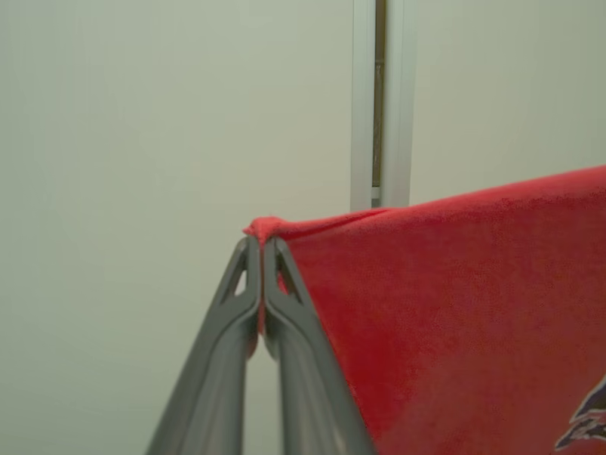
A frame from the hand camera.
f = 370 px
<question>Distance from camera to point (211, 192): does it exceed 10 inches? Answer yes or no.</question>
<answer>Yes</answer>
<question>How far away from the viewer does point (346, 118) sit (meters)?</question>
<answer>0.502 meters</answer>
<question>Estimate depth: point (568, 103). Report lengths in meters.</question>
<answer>0.576 meters</answer>
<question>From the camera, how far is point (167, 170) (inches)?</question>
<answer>17.6 inches</answer>
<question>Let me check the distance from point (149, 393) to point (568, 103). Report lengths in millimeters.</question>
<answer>719 millimeters</answer>
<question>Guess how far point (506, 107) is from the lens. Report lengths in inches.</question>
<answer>22.0 inches</answer>
